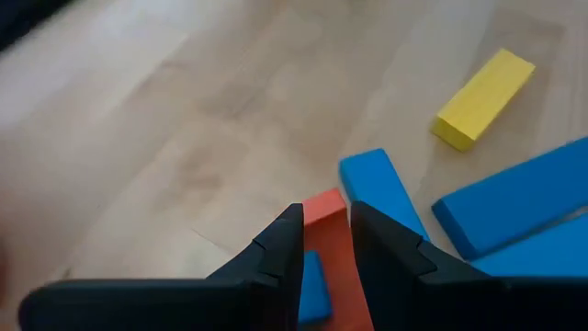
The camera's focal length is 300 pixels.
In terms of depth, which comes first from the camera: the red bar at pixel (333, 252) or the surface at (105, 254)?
the red bar at pixel (333, 252)
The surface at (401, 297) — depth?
7 cm
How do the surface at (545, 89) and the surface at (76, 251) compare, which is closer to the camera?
the surface at (76, 251)
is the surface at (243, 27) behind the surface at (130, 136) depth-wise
yes
